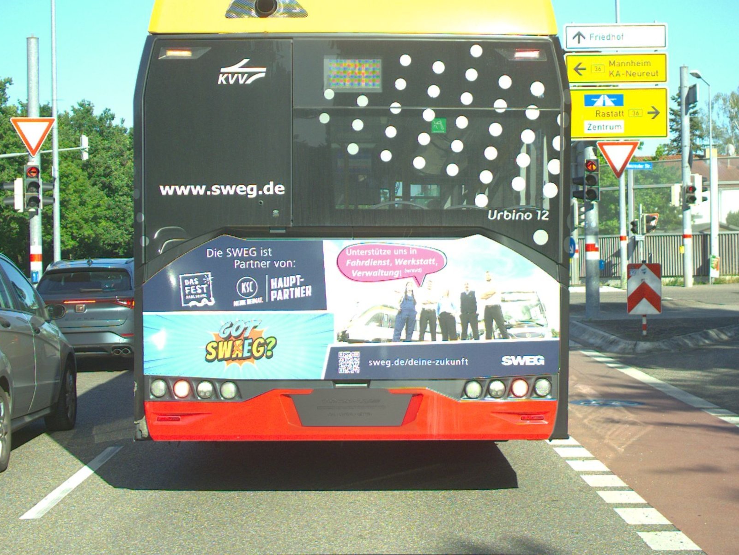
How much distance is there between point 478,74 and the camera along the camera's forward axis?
9027 millimetres

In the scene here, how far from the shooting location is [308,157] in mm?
9055

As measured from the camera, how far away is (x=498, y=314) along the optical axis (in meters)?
9.05

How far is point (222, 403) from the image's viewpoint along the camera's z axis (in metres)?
9.13

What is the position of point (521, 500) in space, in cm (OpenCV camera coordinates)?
(92, 134, 955)

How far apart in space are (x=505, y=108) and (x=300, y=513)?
261cm

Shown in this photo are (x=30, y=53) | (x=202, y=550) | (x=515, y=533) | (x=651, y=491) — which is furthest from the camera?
(x=30, y=53)

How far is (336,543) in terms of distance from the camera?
8263mm

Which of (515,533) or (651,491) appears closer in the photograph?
(515,533)

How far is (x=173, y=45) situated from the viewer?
9.07 metres

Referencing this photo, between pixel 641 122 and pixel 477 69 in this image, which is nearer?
pixel 477 69

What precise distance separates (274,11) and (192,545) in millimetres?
3198

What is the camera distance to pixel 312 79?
9.03 metres

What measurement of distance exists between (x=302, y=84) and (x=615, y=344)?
15.6 metres

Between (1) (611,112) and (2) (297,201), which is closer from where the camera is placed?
(2) (297,201)

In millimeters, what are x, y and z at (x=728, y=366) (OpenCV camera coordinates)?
(4636, 1133, 20381)

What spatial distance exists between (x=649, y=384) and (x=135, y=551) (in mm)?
10463

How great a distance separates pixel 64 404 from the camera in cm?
1312

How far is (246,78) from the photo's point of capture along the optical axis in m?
9.01

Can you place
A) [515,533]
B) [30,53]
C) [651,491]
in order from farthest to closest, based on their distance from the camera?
1. [30,53]
2. [651,491]
3. [515,533]

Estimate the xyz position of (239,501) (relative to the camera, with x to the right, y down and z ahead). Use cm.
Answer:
(-78, 133, 950)

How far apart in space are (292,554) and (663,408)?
7.88 metres

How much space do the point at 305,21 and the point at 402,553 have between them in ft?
10.5
